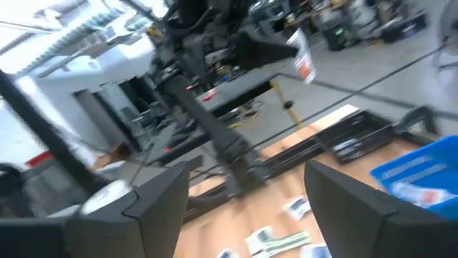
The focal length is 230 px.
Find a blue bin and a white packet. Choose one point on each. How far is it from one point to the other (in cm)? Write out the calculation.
Blue bin: at (425, 168), depth ≈ 39.9 cm
White packet: at (296, 208), depth ≈ 49.6 cm
Offset in the image plane ≈ 22.0 cm
Depth offset = 49.6 - 39.9 = 9.7 cm
Distance = √(offset in the image plane² + depth offset²) = √(22.0² + 9.7²) = 24.0 cm
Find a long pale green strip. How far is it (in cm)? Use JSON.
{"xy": [277, 246], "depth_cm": 43.5}
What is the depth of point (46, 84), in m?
4.757
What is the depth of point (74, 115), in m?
4.961
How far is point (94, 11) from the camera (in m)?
4.215
